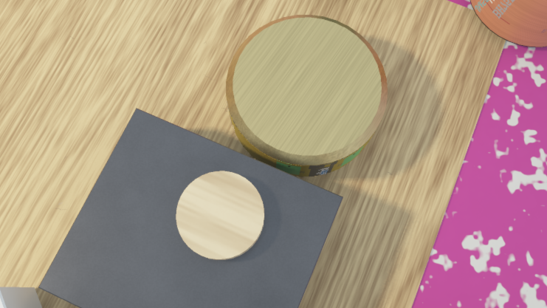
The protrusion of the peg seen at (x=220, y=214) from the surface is 0.7 centimeters.
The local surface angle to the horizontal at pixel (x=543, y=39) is 90 deg.
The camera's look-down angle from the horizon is 75 deg.
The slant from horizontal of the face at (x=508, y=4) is 90 deg.
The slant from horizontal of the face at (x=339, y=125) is 0 deg.
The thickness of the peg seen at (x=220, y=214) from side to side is 4.1 centimeters.
